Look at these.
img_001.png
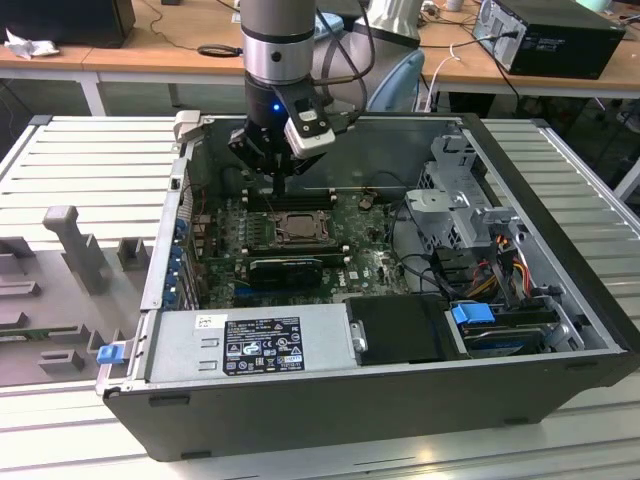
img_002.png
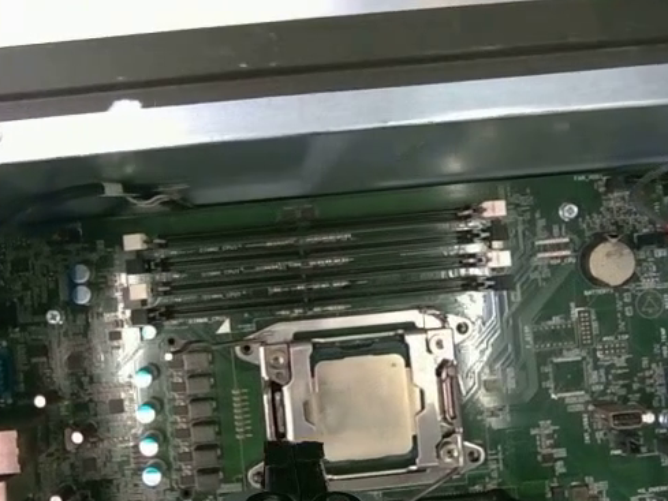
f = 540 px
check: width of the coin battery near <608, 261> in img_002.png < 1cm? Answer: no
